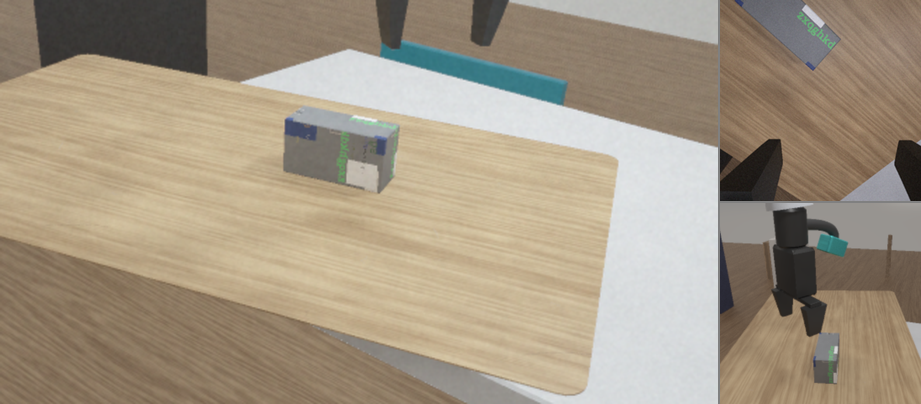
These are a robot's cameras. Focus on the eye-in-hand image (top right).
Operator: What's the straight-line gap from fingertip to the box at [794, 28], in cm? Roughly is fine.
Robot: 12
